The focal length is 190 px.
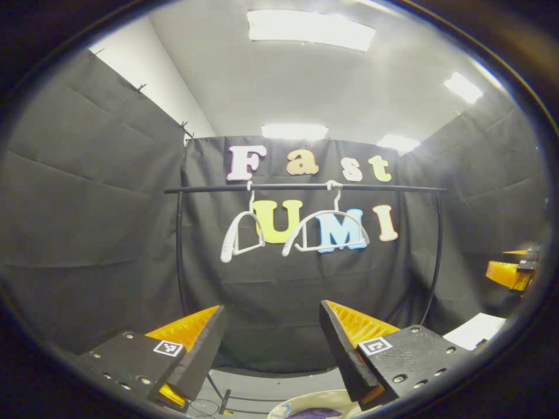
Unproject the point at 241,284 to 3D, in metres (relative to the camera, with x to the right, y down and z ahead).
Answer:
(-0.217, 0.505, 1.008)

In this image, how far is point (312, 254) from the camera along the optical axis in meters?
1.05

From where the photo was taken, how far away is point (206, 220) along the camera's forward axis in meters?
1.15

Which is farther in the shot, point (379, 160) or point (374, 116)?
point (374, 116)

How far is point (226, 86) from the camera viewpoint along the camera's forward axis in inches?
79.75

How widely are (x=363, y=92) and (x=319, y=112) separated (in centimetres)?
85.6

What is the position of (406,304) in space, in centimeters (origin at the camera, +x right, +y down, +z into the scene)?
(88.5, 72.5, 88.5)

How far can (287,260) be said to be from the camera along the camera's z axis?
1.04 m

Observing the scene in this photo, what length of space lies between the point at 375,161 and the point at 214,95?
2481mm

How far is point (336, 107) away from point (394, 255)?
2.43 m

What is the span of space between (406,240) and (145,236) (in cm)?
164.0

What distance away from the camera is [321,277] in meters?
1.01

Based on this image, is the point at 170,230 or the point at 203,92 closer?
the point at 170,230

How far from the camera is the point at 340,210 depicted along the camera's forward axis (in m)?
1.13

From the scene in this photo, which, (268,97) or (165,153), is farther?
(268,97)

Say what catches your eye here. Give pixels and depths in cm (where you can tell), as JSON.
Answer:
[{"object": "black clothes rail", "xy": [301, 187], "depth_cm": 53.0}, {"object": "white sheet", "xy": [476, 330]}, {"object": "cream laundry hamper", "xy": [314, 400]}]

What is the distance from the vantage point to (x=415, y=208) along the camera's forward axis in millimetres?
1089

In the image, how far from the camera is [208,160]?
1.34 meters
